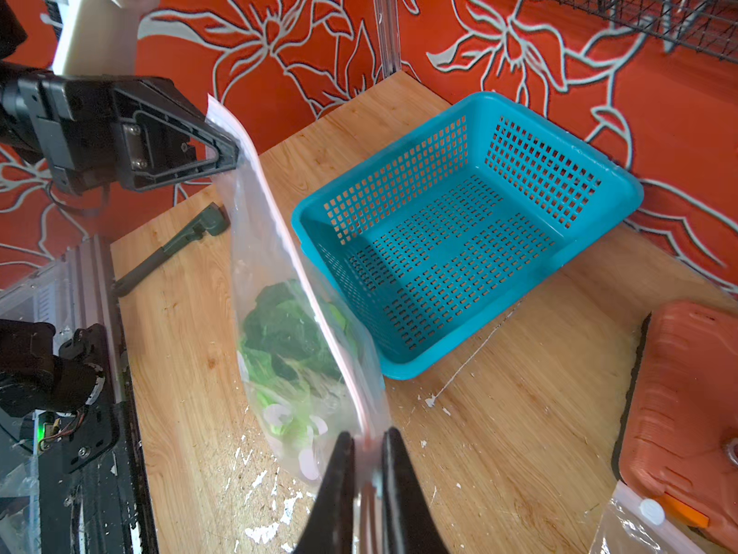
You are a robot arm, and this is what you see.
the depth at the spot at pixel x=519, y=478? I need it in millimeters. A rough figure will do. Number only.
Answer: 331
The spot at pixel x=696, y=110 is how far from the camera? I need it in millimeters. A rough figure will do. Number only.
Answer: 326
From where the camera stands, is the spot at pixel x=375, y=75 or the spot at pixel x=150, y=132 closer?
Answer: spot at pixel x=150, y=132
